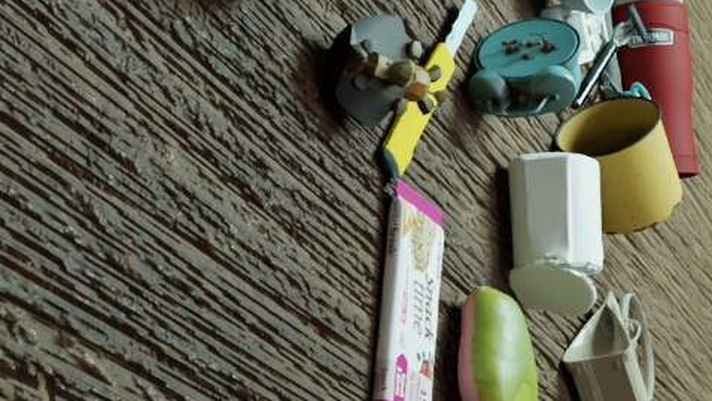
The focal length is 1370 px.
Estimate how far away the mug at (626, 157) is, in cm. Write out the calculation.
Edge pixels: (599, 102), (641, 230)
Physical size parallel to the image plane ~ 12.7 cm
Size in the image = sqrt((641 - 599)**2 + (230 - 102)**2) = 135 px
Distance = focal length * physical size / size in the image = 1370 * 12.7 / 135 = 128.9 cm
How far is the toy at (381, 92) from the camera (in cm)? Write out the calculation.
Edge pixels: (376, 15), (376, 126)
Physical size parallel to the image plane ~ 7.4 cm
Size in the image = 126 - 15 = 111 px
Distance = focal length * physical size / size in the image = 1370 * 7.4 / 111 = 91.3 cm
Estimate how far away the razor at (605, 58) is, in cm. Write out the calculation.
Edge pixels: (637, 11), (571, 107)
Physical size parallel to the image plane ~ 11.4 cm
Size in the image = sqrt((637 - 571)**2 + (107 - 11)**2) = 116 px
Distance = focal length * physical size / size in the image = 1370 * 11.4 / 116 = 134.6 cm
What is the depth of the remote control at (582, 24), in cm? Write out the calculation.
Edge pixels: (547, 6), (592, 62)
Physical size parallel to the image plane ~ 6.9 cm
Size in the image = sqrt((592 - 547)**2 + (62 - 6)**2) = 72 px
Distance = focal length * physical size / size in the image = 1370 * 6.9 / 72 = 131.3 cm
